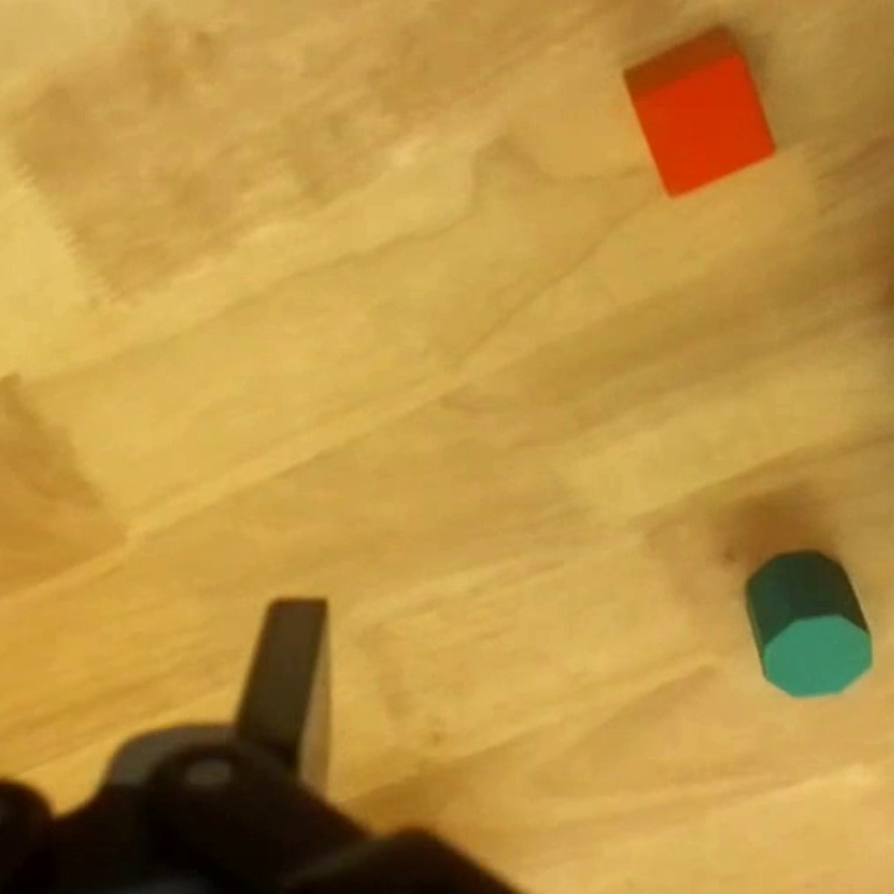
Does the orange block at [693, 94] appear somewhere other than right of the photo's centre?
no
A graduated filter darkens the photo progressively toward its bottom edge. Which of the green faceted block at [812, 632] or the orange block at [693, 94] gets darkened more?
the green faceted block
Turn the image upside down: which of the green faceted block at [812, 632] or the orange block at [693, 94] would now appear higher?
the green faceted block
